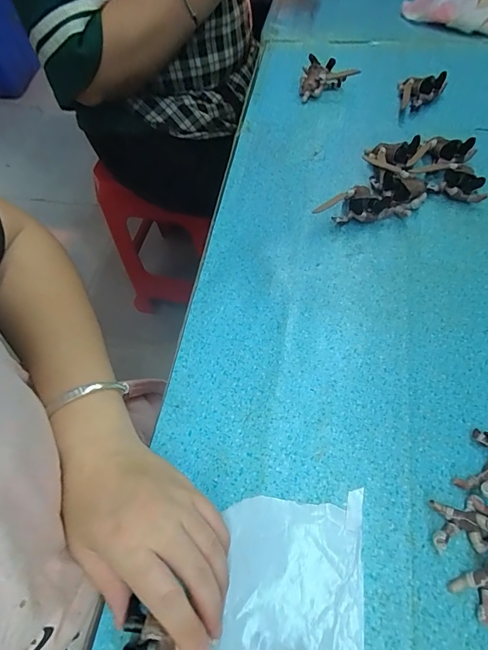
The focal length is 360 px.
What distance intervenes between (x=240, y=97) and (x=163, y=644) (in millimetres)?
738

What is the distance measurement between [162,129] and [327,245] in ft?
1.379

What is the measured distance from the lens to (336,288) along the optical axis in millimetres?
358

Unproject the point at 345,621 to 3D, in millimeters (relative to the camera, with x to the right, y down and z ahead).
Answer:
(69, 200, 227)

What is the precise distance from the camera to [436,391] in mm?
295

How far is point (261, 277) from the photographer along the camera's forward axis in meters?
0.372

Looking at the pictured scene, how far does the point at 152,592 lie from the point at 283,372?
0.184 metres

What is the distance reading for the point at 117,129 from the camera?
0.690 meters

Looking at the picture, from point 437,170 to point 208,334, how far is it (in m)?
0.309

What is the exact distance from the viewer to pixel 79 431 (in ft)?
0.851

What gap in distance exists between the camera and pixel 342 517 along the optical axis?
0.258 metres

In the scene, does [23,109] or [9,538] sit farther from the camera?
[23,109]

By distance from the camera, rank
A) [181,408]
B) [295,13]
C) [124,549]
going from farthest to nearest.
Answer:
[295,13] → [181,408] → [124,549]

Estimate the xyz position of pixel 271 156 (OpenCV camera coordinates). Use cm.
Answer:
(3.7, -20.6, 46.3)

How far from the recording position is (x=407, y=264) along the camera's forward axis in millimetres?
359

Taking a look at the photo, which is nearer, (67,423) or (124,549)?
(124,549)

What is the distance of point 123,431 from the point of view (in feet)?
0.910

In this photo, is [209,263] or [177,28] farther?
[177,28]

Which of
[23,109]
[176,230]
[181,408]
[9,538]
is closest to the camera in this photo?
[9,538]

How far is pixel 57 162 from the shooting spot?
6.229ft

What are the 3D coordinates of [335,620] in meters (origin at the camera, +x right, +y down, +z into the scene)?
(0.062, 0.200, 0.229)

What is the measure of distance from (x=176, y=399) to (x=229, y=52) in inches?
22.79

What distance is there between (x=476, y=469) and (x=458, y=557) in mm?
65
